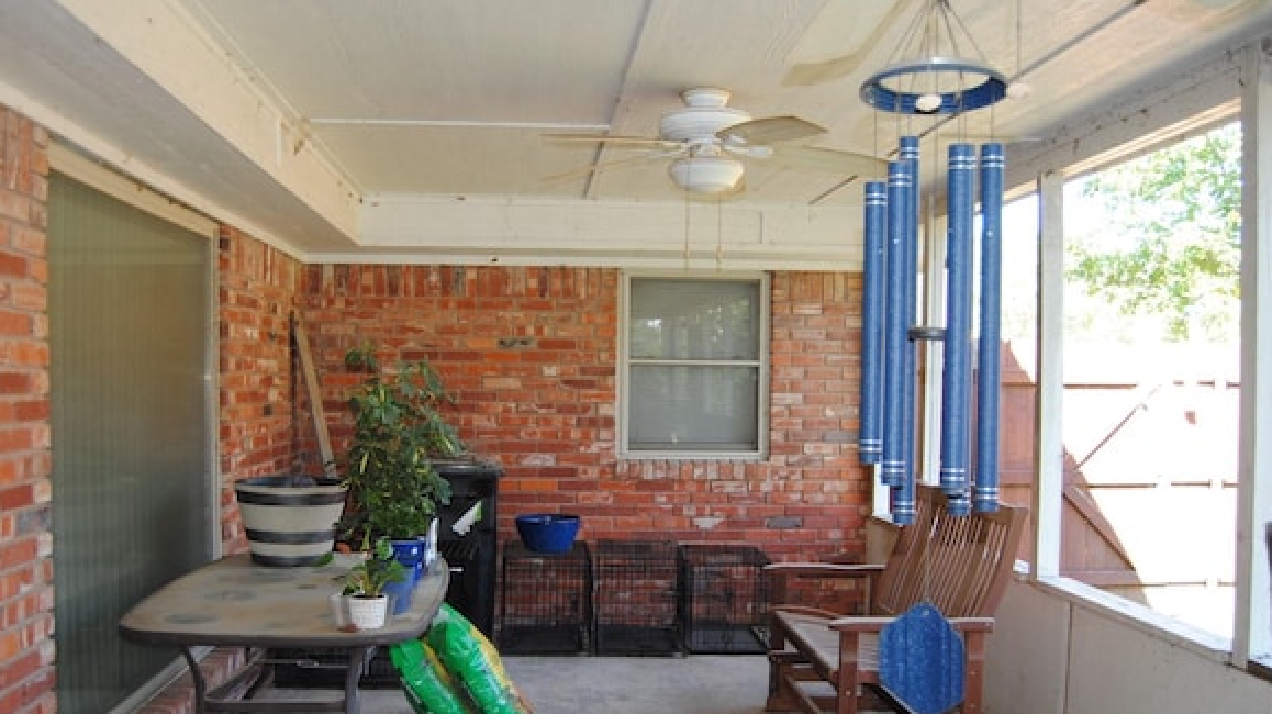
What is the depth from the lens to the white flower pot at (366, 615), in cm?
278.9
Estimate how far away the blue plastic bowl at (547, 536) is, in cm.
537.1
